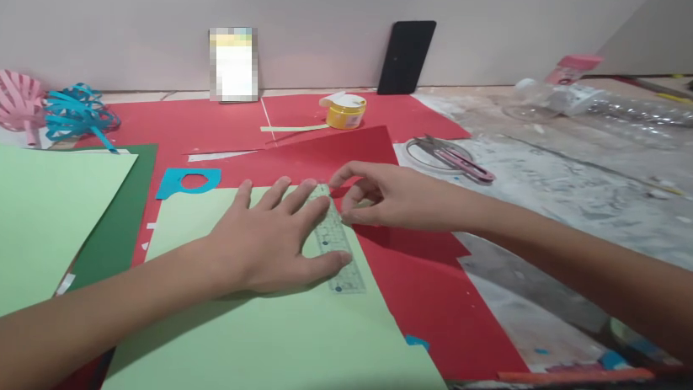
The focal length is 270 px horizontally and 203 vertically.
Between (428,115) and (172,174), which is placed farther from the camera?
(428,115)

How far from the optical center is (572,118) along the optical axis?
560 mm

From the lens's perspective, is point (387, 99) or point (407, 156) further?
point (387, 99)

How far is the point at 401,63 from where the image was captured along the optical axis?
0.494 meters

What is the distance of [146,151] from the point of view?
0.301 m

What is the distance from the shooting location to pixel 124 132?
0.324 metres

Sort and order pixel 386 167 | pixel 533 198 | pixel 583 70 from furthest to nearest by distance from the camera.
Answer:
pixel 583 70
pixel 533 198
pixel 386 167

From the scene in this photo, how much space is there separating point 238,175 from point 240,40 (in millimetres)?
329

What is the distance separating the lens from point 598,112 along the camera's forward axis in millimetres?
538

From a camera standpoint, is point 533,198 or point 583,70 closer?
point 533,198

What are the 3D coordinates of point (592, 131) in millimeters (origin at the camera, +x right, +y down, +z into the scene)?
(367, -141, 536)

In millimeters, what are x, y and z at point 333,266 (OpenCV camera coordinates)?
(-14, 77, 249)

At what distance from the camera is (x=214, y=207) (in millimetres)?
277

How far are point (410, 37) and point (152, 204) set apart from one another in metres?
0.547

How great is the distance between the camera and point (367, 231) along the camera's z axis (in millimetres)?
301

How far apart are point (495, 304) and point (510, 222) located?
0.362 ft

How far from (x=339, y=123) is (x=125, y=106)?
1.282 ft

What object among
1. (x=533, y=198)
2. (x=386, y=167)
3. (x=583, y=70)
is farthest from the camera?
(x=583, y=70)

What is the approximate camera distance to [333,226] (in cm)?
29.7

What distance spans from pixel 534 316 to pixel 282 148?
0.967ft

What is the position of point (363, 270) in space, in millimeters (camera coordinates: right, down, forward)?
(11, 86, 272)

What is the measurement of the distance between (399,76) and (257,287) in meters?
0.520

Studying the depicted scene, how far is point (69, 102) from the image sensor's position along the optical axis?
0.279 m
